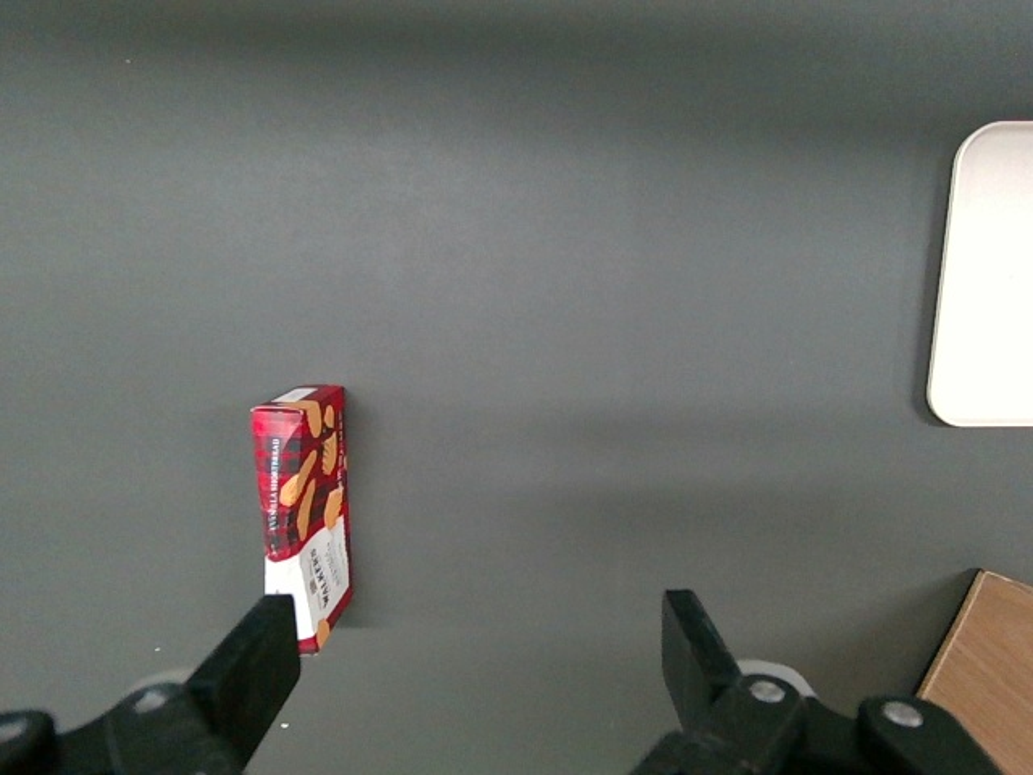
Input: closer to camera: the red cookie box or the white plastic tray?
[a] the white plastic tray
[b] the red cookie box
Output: b
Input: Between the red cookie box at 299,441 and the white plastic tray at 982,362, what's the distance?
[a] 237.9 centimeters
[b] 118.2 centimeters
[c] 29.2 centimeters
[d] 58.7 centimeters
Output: d
